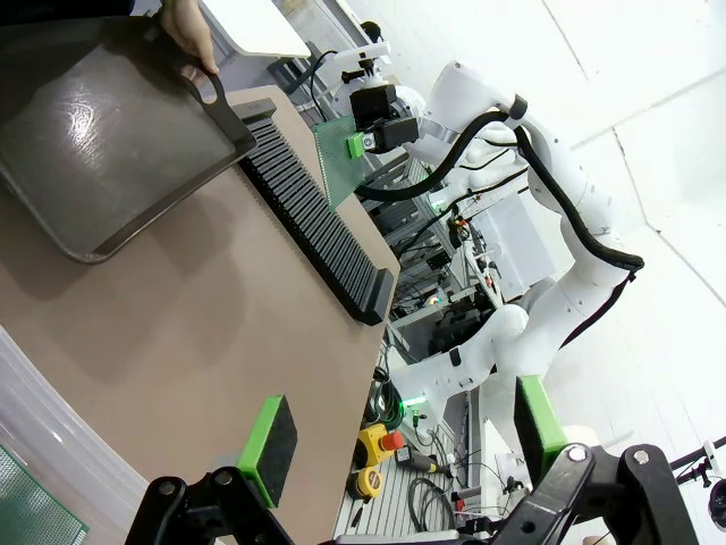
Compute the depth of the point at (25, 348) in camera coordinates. 265 millimeters
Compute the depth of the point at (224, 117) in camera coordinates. 572 millimeters
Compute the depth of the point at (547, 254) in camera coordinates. 2331 millimeters
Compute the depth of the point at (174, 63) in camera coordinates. 529 millimeters
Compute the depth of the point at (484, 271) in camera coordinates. 2632 millimeters
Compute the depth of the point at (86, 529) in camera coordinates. 237 millimeters
